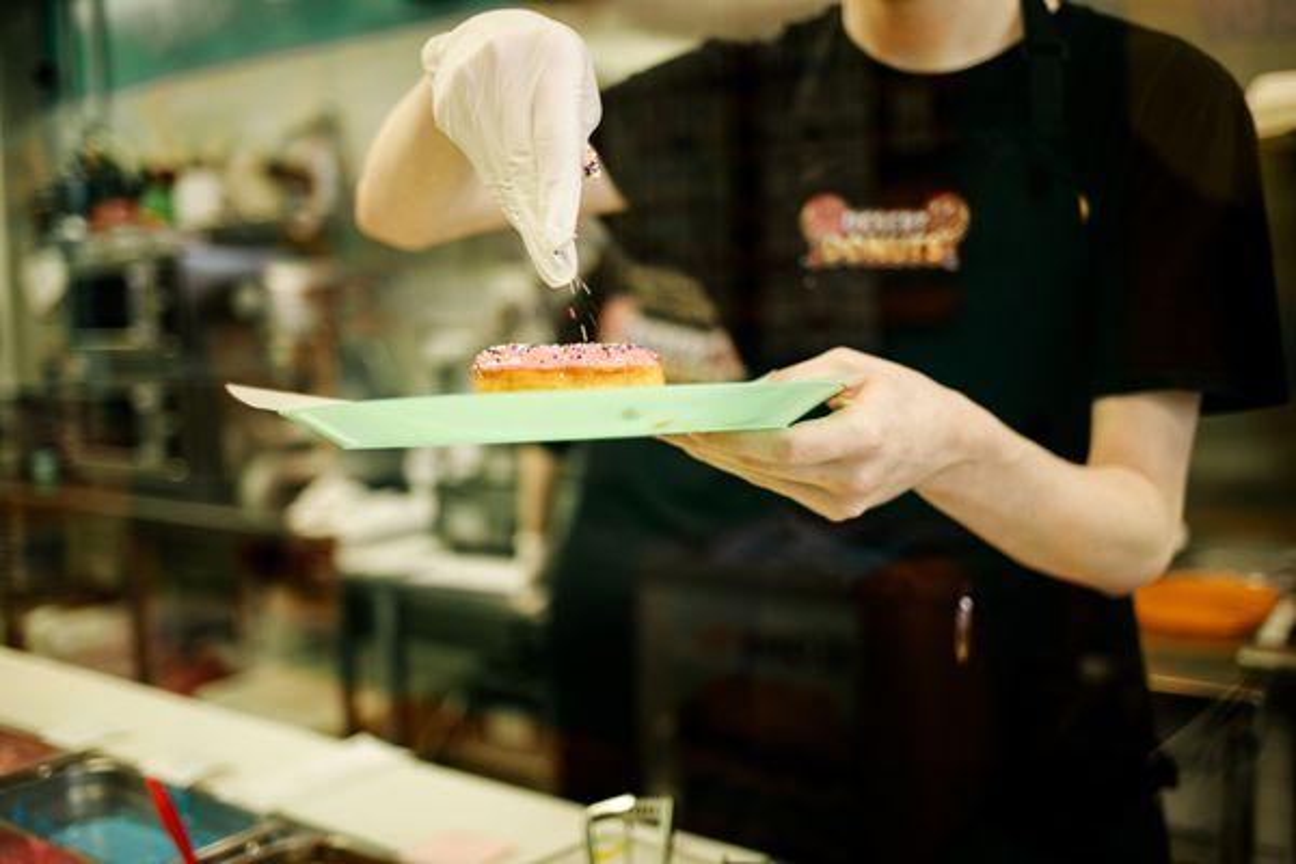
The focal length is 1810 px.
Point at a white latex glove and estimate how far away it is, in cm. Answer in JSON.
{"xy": [521, 122], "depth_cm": 88.2}
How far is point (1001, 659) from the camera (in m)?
1.283
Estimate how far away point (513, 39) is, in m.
0.880
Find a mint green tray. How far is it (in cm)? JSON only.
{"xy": [545, 411], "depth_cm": 81.6}
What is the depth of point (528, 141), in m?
0.882
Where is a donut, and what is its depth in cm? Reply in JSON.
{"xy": [564, 368], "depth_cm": 91.7}
